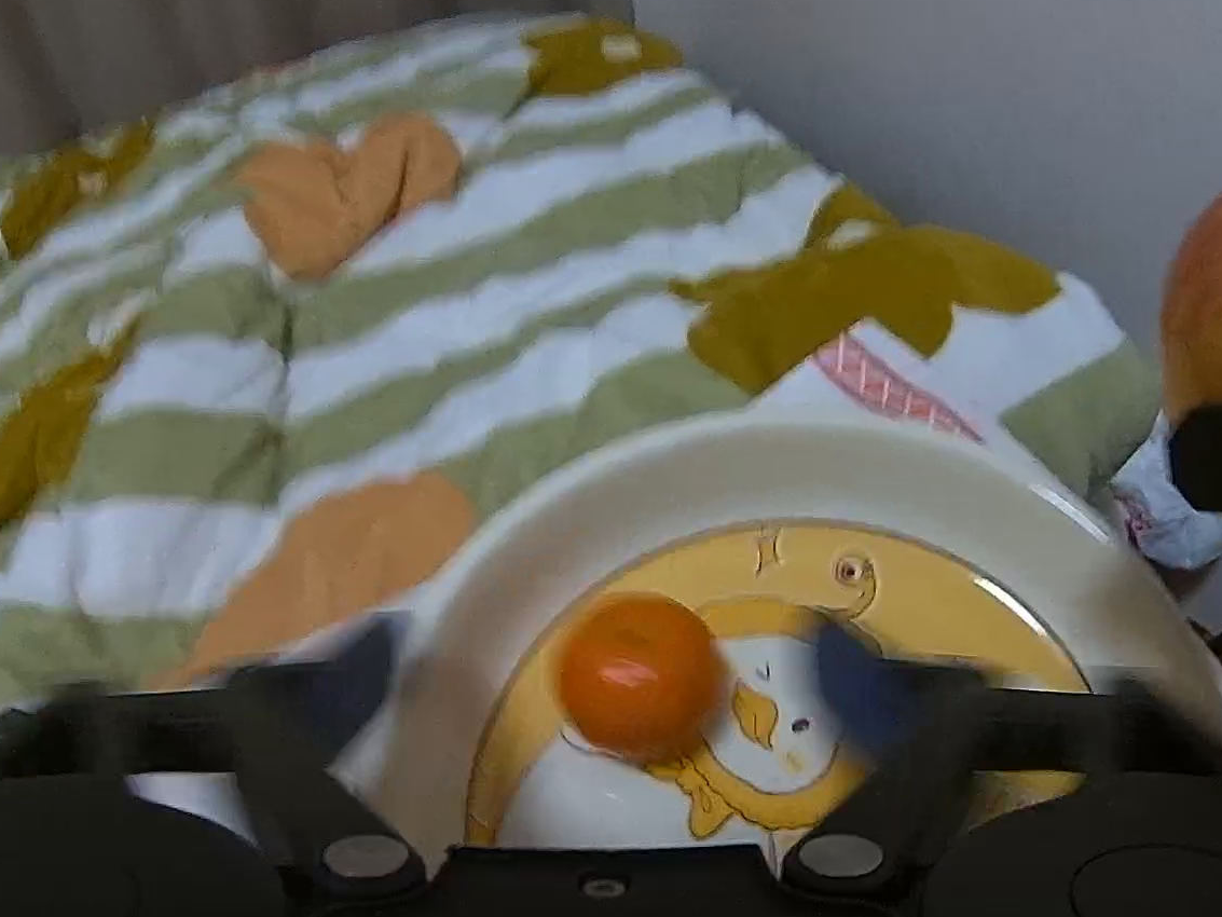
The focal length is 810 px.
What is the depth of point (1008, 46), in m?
0.588
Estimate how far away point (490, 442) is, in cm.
44.3
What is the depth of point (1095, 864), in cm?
5.3
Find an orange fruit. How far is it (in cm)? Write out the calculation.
Pixel: (639, 667)
Opposite edges: (566, 639), (714, 713)
Apparent size = √((714 - 566)² + (713 - 639)²) = 165 px
Real size ≈ 3.7 cm
Distance = focal length × real size / apparent size = 810 × 3.7 / 165 = 18.2 cm
